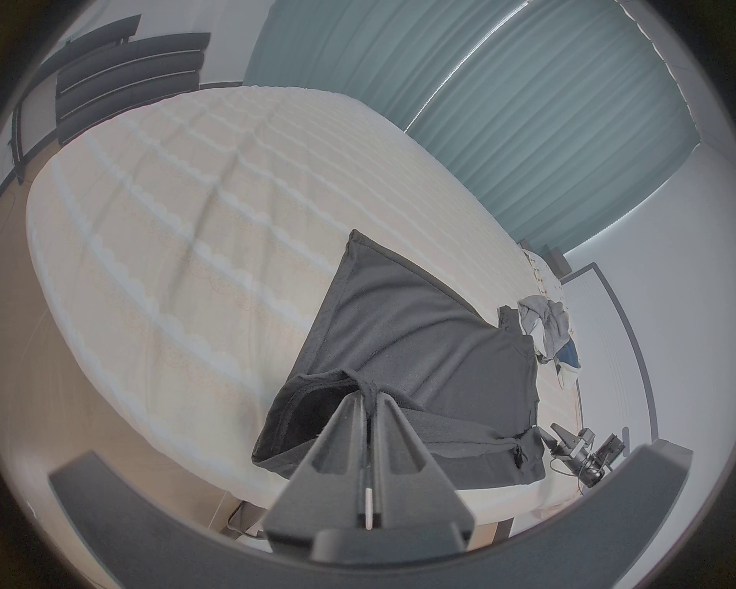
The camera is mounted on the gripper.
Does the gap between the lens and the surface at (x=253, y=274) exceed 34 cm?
no
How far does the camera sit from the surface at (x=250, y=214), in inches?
8.2 in
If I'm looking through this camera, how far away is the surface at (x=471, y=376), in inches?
11.4 in
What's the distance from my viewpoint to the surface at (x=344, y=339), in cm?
20.5 cm
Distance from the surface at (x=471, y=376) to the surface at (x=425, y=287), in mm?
167 mm
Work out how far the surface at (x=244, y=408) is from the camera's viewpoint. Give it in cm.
13.2 cm
